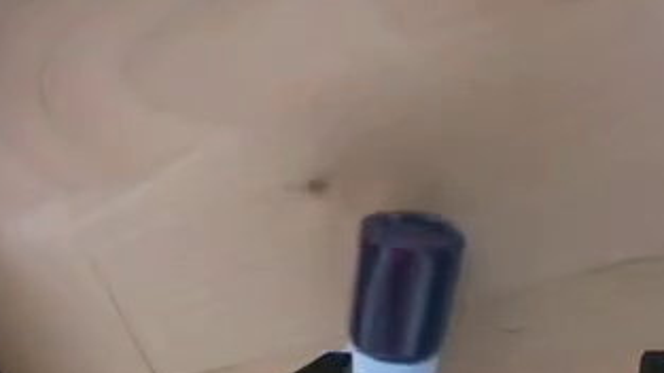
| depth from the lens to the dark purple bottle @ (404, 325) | 5 inches. |
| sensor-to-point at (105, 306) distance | 6 inches. |
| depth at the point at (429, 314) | 5 inches. |
